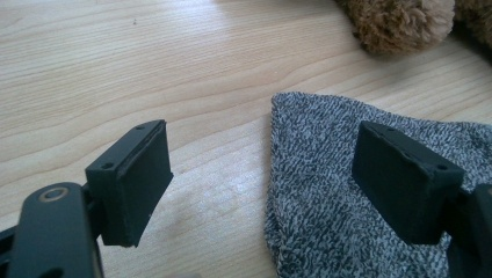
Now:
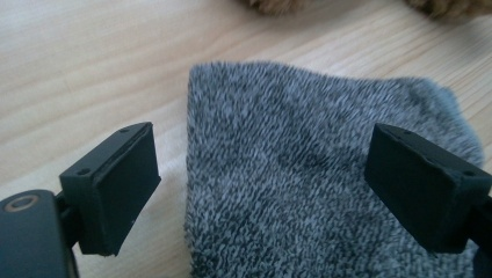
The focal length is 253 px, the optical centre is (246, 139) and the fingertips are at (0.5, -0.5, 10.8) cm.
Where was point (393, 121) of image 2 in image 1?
[456, 160]
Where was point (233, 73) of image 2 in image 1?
[313, 102]
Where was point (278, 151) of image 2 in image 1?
[348, 174]
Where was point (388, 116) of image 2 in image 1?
[450, 155]
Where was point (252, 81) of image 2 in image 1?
[328, 111]
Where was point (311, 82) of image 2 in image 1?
[379, 117]
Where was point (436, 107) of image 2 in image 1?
out of view
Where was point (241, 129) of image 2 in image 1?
[319, 150]
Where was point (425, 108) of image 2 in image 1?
[488, 152]
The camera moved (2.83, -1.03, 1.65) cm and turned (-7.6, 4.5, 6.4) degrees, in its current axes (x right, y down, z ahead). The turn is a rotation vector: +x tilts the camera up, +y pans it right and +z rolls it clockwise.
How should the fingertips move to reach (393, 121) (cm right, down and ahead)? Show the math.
Match in image 1: (456, 160)
Lens distortion: small
With the camera's turn undone = (456, 160) rotated by (7.6, -4.5, -6.4) degrees = (424, 105)
Shift in x = 424 - 393 = 31 px
Pixels from centre = 424 - 246 = 178 px
Depth = (focal length · move right - pixels from centre · move ahead) / shift = (253 · 2.83 - 178 · 1.65) / 31 = (715.99 - 293.7) / 31 = 422.29 / 31 = 13.6 cm
Right of the camera = (x - centre x) · depth / focal length = (393 - 246) · 13.6 / 253 = 7.9 cm
Down from the camera = (y - centre y) · depth / focal length = (121 - 139) · 13.6 / 253 = -1.0 cm
From the fingertips = (right, down, depth) - fingertips = (7.9, -1.0, 13.6) - (0.5, -0.5, 10.8) = (7.4, -0.5, 2.8) cm
If I closed now, would that point be between the fingertips? no
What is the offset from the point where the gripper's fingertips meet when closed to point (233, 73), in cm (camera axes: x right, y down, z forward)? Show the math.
Match in image 1: (313, 102)
Lens distortion: small
With the camera's turn undone = (313, 102) rotated by (7.6, -4.5, -6.4) degrees = (287, 62)
Shift in x = 287 - 233 = 54 px
Pixels from centre = 287 - 246 = 41 px
Depth = (focal length · move right - pixels from centre · move ahead) / shift = (253 · 2.83 - 41 · 1.65) / 54 = (715.99 - 67.65) / 54 = 648.34 / 54 = 12.0 cm
Right of the camera = (x - centre x) · depth / focal length = (233 - 246) · 12.0 / 253 = -0.6 cm
Down from the camera = (y - centre y) · depth / focal length = (73 - 139) · 12.0 / 253 = -3.1 cm
From the fingertips = (right, down, depth) - fingertips = (-0.6, -3.1, 12.0) - (0.5, -0.5, 10.8) = (-1.1, -2.6, 1.2) cm
If I closed now, would that point be between the fingertips? no
